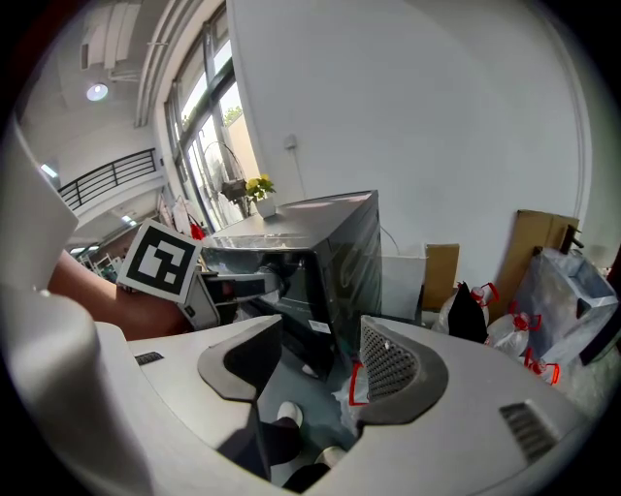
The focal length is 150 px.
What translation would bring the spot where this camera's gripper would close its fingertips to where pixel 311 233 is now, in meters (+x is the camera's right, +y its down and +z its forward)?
(-0.001, -0.074, 0.131)

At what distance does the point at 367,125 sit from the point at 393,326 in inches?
36.24

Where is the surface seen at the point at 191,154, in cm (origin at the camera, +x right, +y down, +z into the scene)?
(-255.6, -188.7, 214.6)

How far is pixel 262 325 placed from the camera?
78 millimetres

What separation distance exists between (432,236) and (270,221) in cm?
88.3

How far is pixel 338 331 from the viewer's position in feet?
0.814

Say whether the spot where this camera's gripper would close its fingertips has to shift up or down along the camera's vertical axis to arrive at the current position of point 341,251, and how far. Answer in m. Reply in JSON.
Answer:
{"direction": "up", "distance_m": 0.045}

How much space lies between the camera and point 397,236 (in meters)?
0.853

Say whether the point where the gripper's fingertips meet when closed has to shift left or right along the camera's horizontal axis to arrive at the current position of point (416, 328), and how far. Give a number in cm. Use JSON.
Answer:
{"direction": "right", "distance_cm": 6.3}

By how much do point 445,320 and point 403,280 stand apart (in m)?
0.301

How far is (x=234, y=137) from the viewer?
148.8cm

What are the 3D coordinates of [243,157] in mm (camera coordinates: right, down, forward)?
(-922, -1118, 1551)

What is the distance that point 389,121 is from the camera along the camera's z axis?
0.566 metres

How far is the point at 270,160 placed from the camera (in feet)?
3.355

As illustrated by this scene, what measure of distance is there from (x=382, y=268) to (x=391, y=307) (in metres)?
0.316

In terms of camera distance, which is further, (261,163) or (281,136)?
(261,163)

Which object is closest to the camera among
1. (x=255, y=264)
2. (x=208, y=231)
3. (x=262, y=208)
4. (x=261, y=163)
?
(x=255, y=264)

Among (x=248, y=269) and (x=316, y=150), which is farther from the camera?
(x=316, y=150)

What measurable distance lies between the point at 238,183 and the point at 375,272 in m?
1.195

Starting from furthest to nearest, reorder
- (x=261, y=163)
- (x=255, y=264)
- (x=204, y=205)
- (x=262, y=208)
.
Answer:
1. (x=204, y=205)
2. (x=261, y=163)
3. (x=262, y=208)
4. (x=255, y=264)

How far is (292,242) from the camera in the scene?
22.3 cm

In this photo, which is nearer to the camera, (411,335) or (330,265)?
(411,335)

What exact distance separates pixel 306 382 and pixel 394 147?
115.6 cm

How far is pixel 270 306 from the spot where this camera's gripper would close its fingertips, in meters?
0.223

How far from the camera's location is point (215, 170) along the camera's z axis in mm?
1938

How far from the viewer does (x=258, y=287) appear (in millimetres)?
177

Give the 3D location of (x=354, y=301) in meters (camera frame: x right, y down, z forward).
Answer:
(0.087, 0.127, 0.318)
